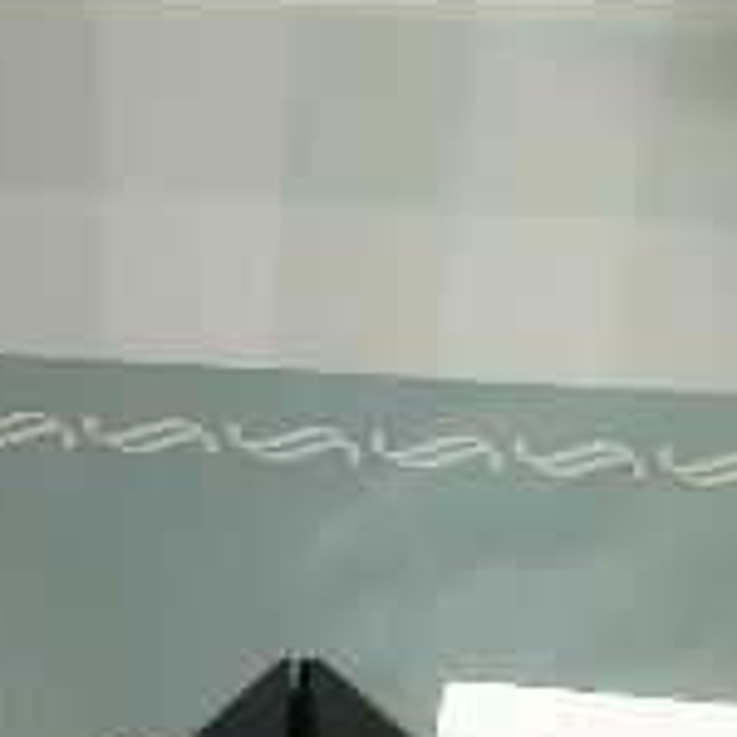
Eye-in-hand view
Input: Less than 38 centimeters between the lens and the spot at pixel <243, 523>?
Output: Yes
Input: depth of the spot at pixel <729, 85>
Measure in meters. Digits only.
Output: 0.271
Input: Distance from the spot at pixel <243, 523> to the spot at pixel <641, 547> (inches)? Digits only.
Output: 4.3
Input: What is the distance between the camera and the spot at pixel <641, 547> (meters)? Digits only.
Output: 0.310
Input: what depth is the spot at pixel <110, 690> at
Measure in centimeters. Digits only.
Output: 31.8
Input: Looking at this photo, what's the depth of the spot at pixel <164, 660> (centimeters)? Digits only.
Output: 31.5
